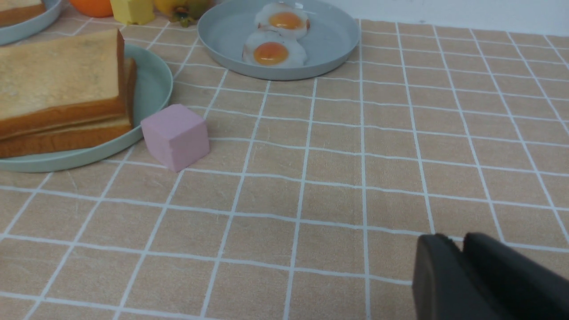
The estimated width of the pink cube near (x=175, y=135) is 5.2 centimeters.
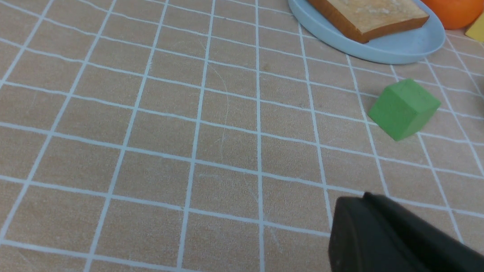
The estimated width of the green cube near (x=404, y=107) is 4.6 centimeters.
